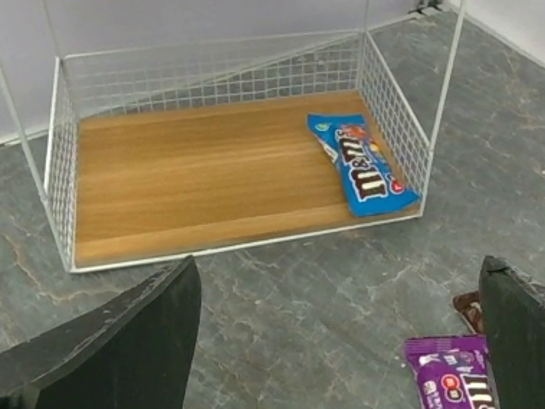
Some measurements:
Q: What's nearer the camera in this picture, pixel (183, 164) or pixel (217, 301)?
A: pixel (217, 301)
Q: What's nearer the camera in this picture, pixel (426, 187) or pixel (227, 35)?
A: pixel (426, 187)
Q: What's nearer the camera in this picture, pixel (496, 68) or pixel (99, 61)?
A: pixel (99, 61)
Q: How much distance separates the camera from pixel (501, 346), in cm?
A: 12.4 cm
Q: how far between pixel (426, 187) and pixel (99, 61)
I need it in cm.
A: 33.6 cm
